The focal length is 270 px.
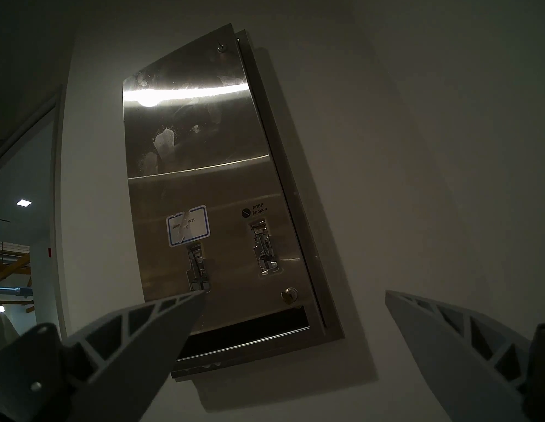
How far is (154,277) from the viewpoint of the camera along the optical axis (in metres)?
0.484

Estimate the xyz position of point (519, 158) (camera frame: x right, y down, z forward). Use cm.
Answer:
(40.6, -9.2, 36.4)

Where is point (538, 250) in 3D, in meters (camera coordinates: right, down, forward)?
(0.408, 0.057, 0.325)

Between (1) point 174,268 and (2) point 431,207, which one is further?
(1) point 174,268

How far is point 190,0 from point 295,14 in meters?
0.361

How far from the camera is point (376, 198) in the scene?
0.435m

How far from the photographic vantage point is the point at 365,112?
479mm

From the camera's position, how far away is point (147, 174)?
0.541 metres

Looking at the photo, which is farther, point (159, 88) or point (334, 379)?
point (159, 88)

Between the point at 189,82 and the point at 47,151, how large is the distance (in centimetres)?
231.1

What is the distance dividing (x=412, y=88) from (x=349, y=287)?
38.0 cm

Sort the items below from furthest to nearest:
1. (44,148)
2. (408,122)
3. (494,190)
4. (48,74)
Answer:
(44,148) → (48,74) → (408,122) → (494,190)

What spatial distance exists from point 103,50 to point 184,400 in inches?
40.36

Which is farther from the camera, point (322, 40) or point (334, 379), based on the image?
point (322, 40)

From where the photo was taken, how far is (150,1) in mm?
795

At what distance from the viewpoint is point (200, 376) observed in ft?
1.499

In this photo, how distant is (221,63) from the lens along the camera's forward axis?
1.797ft

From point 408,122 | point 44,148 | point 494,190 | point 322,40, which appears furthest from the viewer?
point 44,148

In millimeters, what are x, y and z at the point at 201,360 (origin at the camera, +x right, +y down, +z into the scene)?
(-120, 244, 419)

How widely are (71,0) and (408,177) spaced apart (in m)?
1.681

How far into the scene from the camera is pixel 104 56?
790 millimetres

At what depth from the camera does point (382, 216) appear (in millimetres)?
425

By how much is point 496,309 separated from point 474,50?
0.473 m
